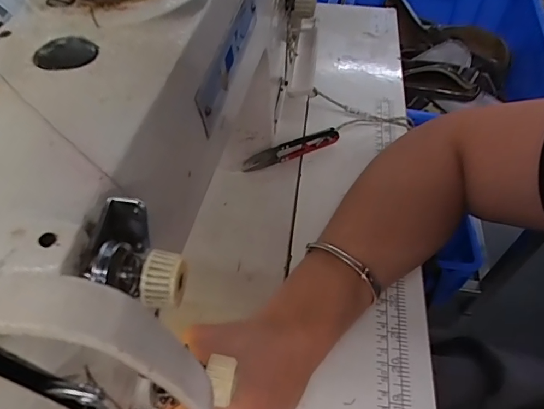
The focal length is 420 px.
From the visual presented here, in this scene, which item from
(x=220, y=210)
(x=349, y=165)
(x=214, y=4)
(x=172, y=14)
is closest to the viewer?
(x=172, y=14)

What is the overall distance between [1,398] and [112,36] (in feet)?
0.41

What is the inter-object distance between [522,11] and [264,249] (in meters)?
0.82

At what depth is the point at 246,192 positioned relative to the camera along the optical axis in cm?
40.0

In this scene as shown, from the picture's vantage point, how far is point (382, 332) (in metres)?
0.32

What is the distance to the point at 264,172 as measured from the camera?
0.42m

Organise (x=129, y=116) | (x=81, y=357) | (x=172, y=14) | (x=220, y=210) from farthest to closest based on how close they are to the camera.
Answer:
(x=220, y=210) → (x=172, y=14) → (x=129, y=116) → (x=81, y=357)

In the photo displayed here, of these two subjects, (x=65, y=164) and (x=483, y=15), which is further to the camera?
(x=483, y=15)

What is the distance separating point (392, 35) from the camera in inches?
23.11

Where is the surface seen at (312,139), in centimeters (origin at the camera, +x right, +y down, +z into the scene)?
(4.1, -6.6, 42.6)

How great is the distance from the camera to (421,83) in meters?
0.73

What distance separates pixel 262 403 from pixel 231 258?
0.480ft

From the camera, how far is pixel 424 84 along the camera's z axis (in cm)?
73.1

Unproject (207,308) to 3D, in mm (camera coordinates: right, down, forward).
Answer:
(-50, 81, 329)

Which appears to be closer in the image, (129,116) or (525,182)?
(129,116)

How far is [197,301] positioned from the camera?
0.33 metres

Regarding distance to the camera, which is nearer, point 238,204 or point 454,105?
point 238,204

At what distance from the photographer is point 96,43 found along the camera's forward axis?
0.511 ft

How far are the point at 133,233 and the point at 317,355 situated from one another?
0.18m

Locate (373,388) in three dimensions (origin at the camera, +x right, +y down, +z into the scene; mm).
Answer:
(71, 129, 294)

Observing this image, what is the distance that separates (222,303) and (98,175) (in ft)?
0.74

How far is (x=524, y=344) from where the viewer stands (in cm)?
107.1

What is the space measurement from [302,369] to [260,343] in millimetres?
31
